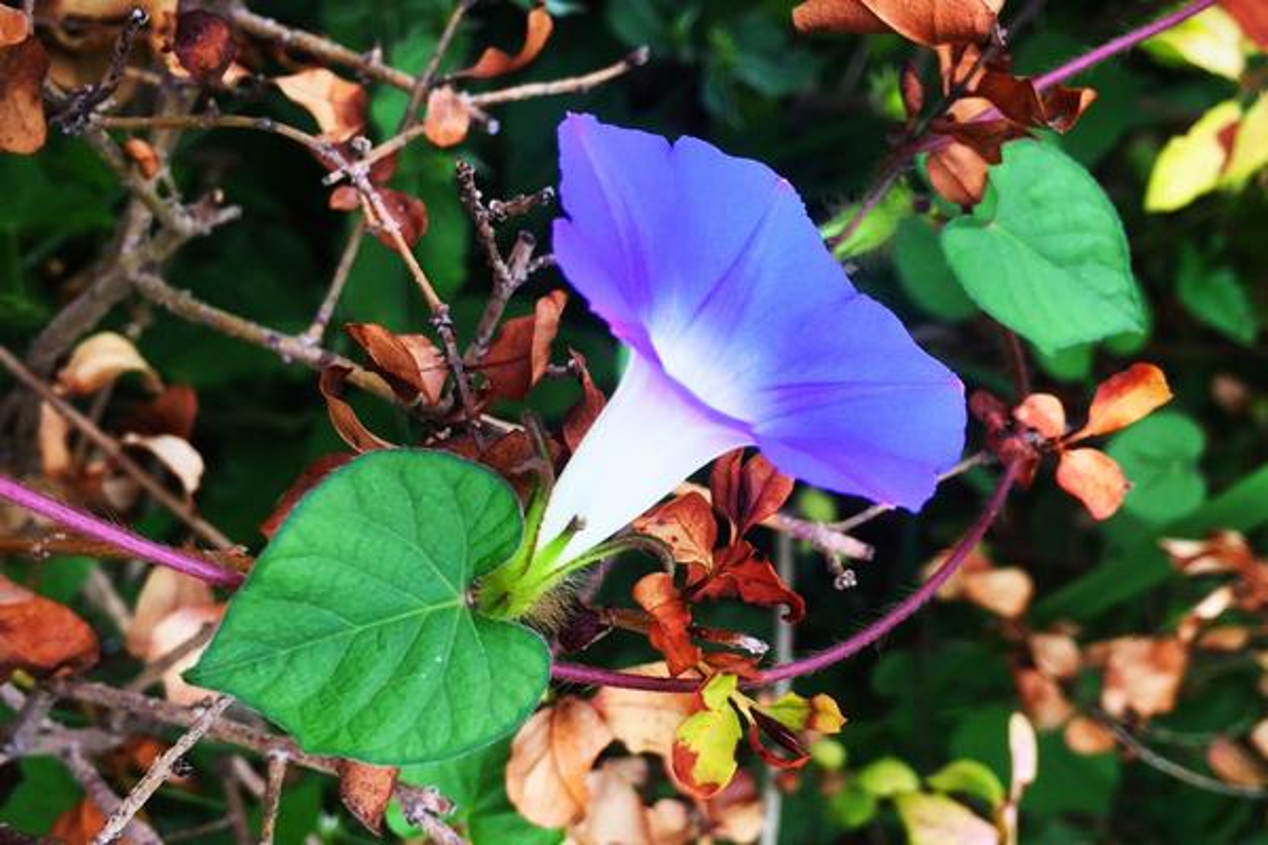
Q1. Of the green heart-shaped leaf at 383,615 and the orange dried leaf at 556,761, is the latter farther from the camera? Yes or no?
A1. yes

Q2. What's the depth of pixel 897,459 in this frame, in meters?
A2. 0.287 meters

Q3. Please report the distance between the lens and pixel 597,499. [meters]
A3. 0.286 meters

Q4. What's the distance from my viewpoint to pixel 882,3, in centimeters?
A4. 31.6 centimeters

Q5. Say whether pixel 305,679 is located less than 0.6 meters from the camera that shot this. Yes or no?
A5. yes

